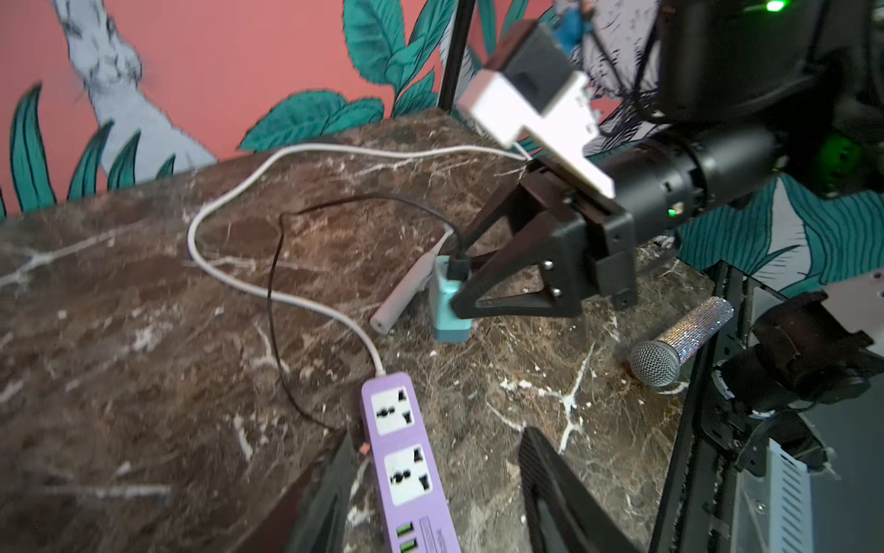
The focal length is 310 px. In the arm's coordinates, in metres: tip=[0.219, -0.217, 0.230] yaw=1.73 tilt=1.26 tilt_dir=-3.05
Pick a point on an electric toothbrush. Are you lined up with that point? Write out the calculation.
Electric toothbrush: pixel (406, 296)
Where the gripper would land if lowered vertically: (382, 532)
Error right in the picture ≈ 0.004 m
Error up in the picture ≈ 0.215 m
Picture right, in the arm's axes = (cos(yaw), sin(yaw)) = (cos(1.73), sin(1.73)) = (-0.159, 0.987)
Picture up, in the arm's axes = (-sin(yaw), cos(yaw)) = (-0.987, -0.159)
Move = error right × picture right + error up × picture up = 0.004 × (-0.159, 0.987) + 0.215 × (-0.987, -0.159) = (-0.213, -0.030) m
New position = tip + move = (0.219, -0.217) + (-0.213, -0.030) = (0.006, -0.247) m
Distance to move = √((-0.213)² + (-0.030)²) = 0.215 m
Lined up (within 0.02 m)? 0.215 ≥ 0.02, so no
